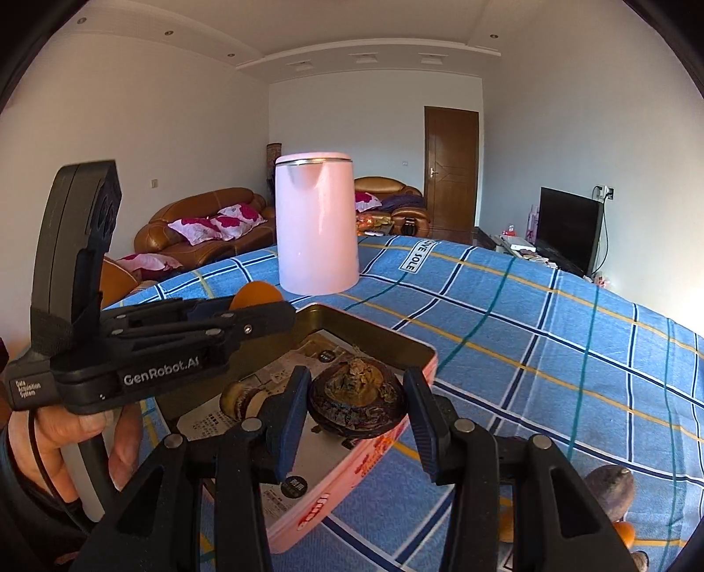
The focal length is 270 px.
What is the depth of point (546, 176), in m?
1.74
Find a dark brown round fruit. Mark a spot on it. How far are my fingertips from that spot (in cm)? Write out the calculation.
Where the fingertips would meet: pixel (357, 377), depth ≈ 12.9 cm
Dark brown round fruit: pixel (357, 398), depth ≈ 10.0 cm
Forward = object depth - fingertip depth = 10.0 - 12.9 = -2.9 cm
Right of the fingertips ≈ 0.0 cm
Down from the fingertips ≈ 0.0 cm
Distance = √(forward² + right² + down²) = √((-2.9)² + 0.0² + 0.0²) = 2.9 cm
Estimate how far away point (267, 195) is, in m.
4.01
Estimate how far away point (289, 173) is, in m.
0.34
